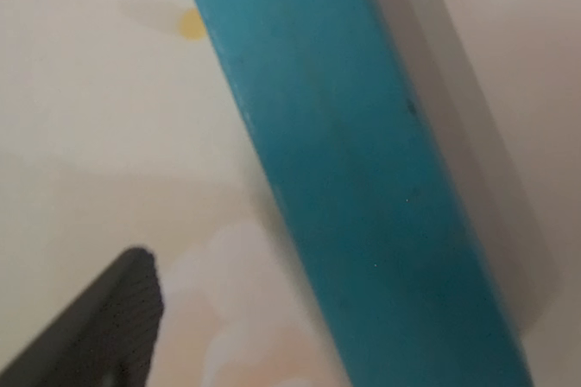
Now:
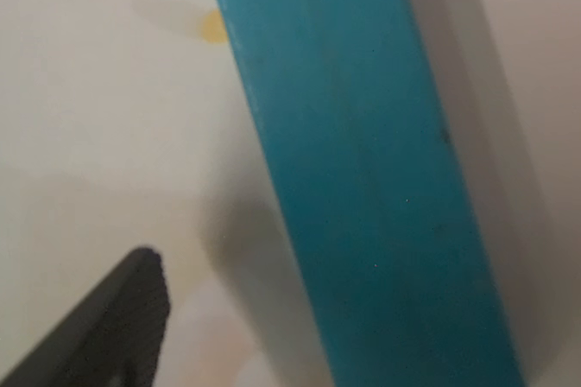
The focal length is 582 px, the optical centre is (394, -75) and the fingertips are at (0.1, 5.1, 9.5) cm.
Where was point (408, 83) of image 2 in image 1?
[379, 71]
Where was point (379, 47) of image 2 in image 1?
[347, 39]
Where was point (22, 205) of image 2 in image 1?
[18, 186]
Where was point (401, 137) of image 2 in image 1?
[367, 122]
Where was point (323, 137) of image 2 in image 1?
[303, 124]
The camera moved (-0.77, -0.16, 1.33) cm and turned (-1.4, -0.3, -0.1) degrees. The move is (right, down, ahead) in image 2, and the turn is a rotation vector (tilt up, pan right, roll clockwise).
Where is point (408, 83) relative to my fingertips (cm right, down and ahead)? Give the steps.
Same point in image 1: (379, 71)
Lens distortion: small
Without the rotation = (379, 71) rotated by (1.4, 0.3, 0.1) degrees = (382, 56)
Shift in y = 56 - 83 = -27 px
Pixels from centre = 56 - (-75) = 131 px
Depth = (focal length × move down - pixels from centre × move ahead) / shift = (582 × (-0.16) - 131 × 1.33) / (-27) = (-93.12 - 174.23) / (-27) = -267.35 / (-27) = 9.9 cm
Right of the camera ≈ 0.3 cm
Down from the camera ≈ 2.5 cm
Offset = (right, down, depth) - fingertips = (0.3, 2.5, 9.9) - (0.1, 5.1, 9.5) = (0.2, -2.6, 0.4) cm
If I closed now, would that point be between the fingertips? no
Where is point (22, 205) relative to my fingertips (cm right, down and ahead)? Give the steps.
Same point in image 1: (18, 186)
Lens distortion: small
Without the rotation = (18, 186) rotated by (1.4, 0.3, 0.1) degrees = (26, 168)
Shift in y = 168 - 205 = -37 px
Pixels from centre = 168 - (-75) = 243 px
Depth = (focal length × move down - pixels from centre × move ahead) / shift = (582 × (-0.16) - 243 × 1.33) / (-37) = (-93.12 - 323.19) / (-37) = -416.31 / (-37) = 11.3 cm
Right of the camera ≈ -7.3 cm
Down from the camera ≈ 5.0 cm
Offset = (right, down, depth) - fingertips = (-7.3, 5.0, 11.3) - (0.1, 5.1, 9.5) = (-7.4, -0.1, 1.8) cm
If I closed now, would that point be between the fingertips? no
